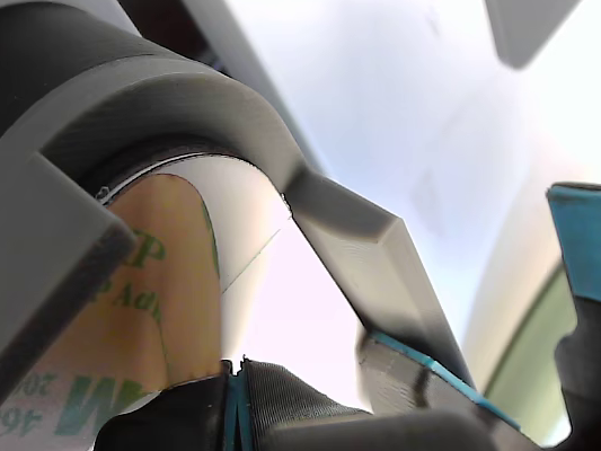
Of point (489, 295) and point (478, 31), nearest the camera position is point (478, 31).
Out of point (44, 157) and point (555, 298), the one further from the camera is point (555, 298).
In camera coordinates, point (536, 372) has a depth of 52.6 centimetres.
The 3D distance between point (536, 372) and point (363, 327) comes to 40.1 centimetres.
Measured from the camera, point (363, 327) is 16.6 centimetres away.
